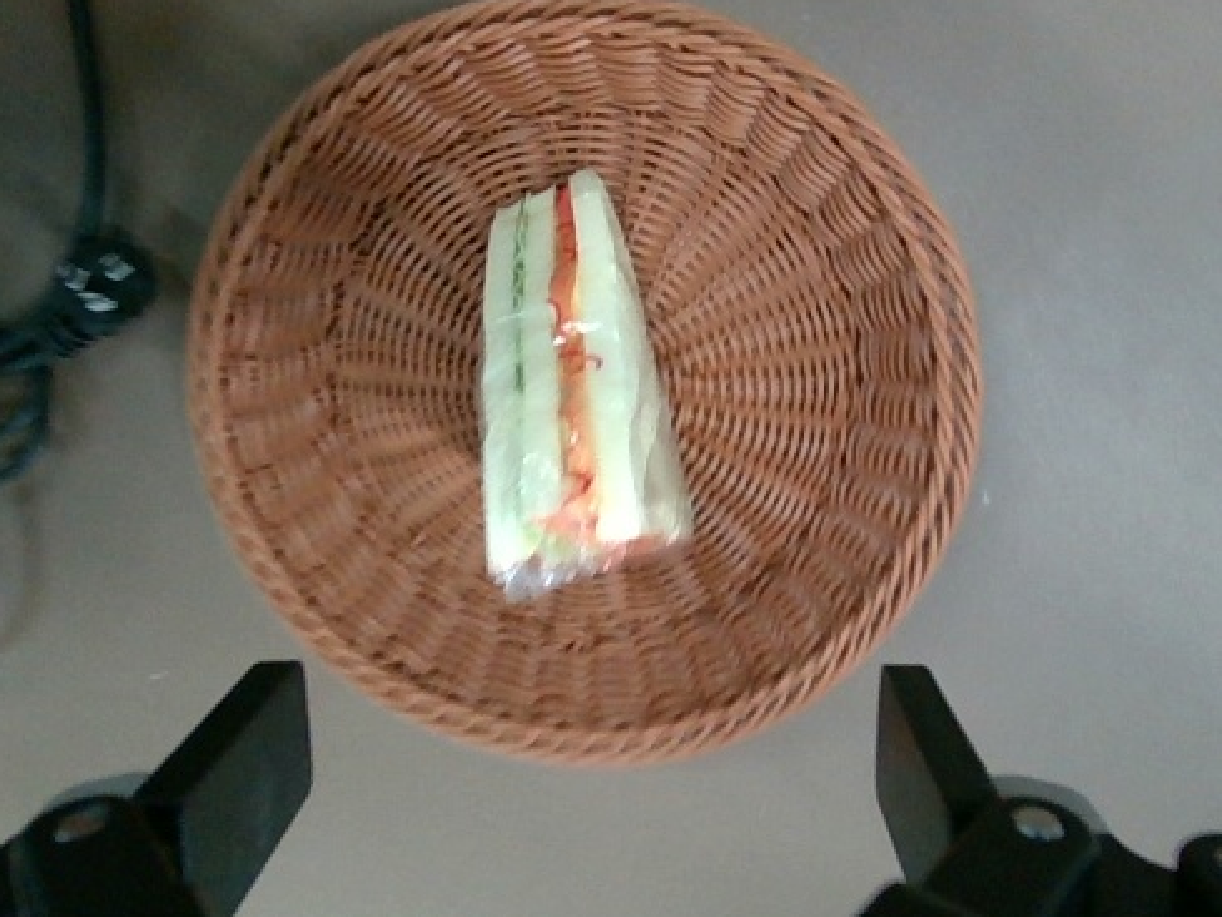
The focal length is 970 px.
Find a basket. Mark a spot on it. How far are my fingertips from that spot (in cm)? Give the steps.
Where the fingertips would meet: pixel (600, 677), depth ≈ 16.3 cm
Basket: pixel (815, 607), depth ≈ 38.4 cm
Forward = object depth − fingertip depth = 38.4 − 16.3 = 22.1 cm
Right of the fingertips ≈ 6.8 cm
Down from the fingertips ≈ 4.3 cm
Distance = √(forward² + right² + down²) = √(22.1² + 6.8² + 4.3²) = 23.5 cm
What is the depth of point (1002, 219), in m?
0.391
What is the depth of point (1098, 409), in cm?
40.6
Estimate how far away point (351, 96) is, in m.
0.336
